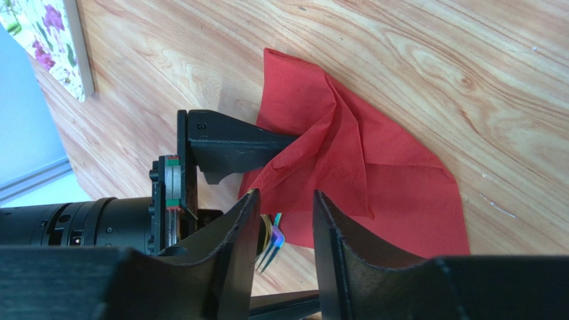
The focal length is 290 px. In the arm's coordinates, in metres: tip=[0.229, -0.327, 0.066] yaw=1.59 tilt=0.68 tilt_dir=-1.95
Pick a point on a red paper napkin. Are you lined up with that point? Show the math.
Red paper napkin: pixel (356, 158)
Going straight down, the gripper lands at: (331, 159)
Offset right in the picture ≈ 0.014 m
Offset up in the picture ≈ 0.006 m
Picture right, in the arm's axes = (cos(yaw), sin(yaw)) = (cos(1.59), sin(1.59)) = (-0.019, 1.000)
Picture up, in the arm's axes = (-sin(yaw), cos(yaw)) = (-1.000, -0.019)
Move = offset right × picture right + offset up × picture up = 0.014 × (-0.019, 1.000) + 0.006 × (-1.000, -0.019) = (-0.006, 0.014) m
New position = tip + move = (0.229, -0.327) + (-0.006, 0.014) = (0.223, -0.313) m
Length of the move = √((-0.006)² + 0.014²) = 0.015 m
Lined up (within 0.02 m)? 0.015 < 0.02, so yes
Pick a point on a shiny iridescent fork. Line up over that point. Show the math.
Shiny iridescent fork: pixel (277, 237)
Going straight down, the gripper lands at: (331, 159)
Offset right in the picture ≈ -0.050 m
Offset up in the picture ≈ -0.114 m
Picture right, in the arm's axes = (cos(yaw), sin(yaw)) = (cos(1.59), sin(1.59)) = (-0.019, 1.000)
Picture up, in the arm's axes = (-sin(yaw), cos(yaw)) = (-1.000, -0.019)
Move = offset right × picture right + offset up × picture up = -0.050 × (-0.019, 1.000) + (-0.114) × (-1.000, -0.019) = (0.115, -0.048) m
New position = tip + move = (0.229, -0.327) + (0.115, -0.048) = (0.344, -0.375) m
Length of the move = √(0.115² + (-0.048)²) = 0.125 m
Lined up to begin with (within 0.02 m)? 0.125 ≥ 0.02, so no
